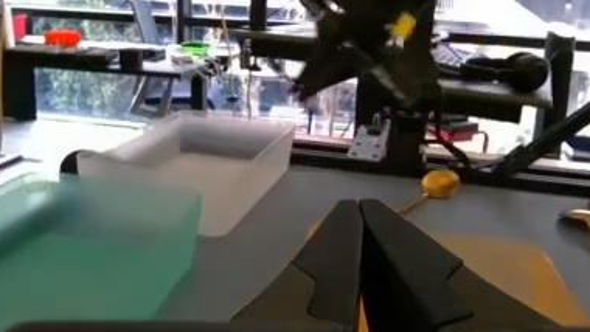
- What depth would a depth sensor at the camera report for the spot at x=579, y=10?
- approx. 302.4 centimeters
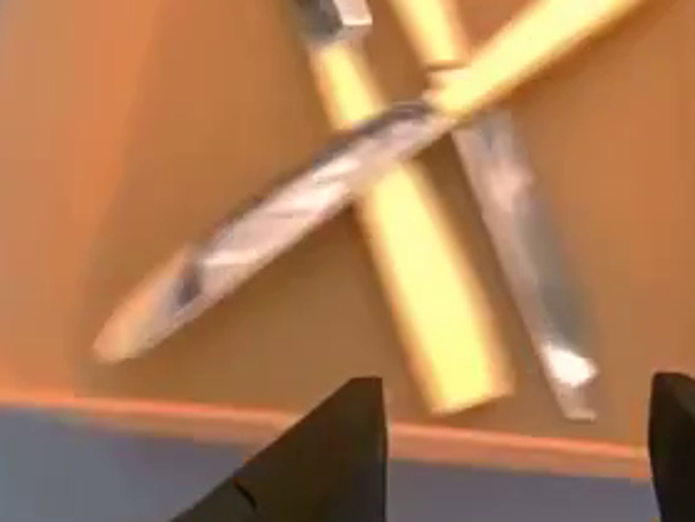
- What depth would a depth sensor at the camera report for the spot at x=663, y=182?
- approx. 23.2 centimeters
